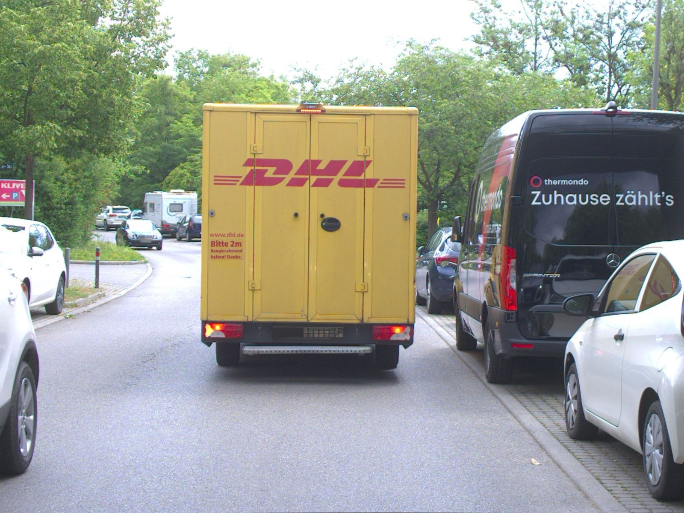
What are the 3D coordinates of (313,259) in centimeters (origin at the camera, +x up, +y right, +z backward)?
(-2, -26, -1379)

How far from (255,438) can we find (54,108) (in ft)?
51.1

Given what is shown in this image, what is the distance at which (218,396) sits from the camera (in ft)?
43.3

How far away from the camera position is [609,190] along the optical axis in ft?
41.9

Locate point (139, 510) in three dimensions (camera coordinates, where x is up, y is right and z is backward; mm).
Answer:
(-1368, -1096, -7962)

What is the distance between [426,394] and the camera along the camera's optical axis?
44.4 ft

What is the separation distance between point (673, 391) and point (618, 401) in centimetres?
134

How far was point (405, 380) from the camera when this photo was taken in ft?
47.5

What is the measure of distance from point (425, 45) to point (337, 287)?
25605 millimetres

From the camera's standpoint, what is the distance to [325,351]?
607 inches

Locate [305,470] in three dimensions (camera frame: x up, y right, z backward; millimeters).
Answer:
(-1354, -236, -9357)

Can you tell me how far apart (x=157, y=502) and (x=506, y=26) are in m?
56.6

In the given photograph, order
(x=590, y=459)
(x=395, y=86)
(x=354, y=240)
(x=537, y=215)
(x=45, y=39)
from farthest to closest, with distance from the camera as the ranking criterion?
(x=395, y=86)
(x=45, y=39)
(x=354, y=240)
(x=537, y=215)
(x=590, y=459)

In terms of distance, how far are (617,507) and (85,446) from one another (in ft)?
13.0

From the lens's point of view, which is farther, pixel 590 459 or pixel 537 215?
pixel 537 215

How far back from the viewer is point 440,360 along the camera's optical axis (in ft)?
56.1

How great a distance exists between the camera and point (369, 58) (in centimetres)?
3812

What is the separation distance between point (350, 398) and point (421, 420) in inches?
64.8

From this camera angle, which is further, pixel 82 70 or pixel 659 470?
pixel 82 70

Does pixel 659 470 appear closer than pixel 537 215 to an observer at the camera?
Yes

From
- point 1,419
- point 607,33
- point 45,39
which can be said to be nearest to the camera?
point 1,419

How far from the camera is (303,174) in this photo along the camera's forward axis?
13.8 meters

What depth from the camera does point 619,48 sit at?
6261cm
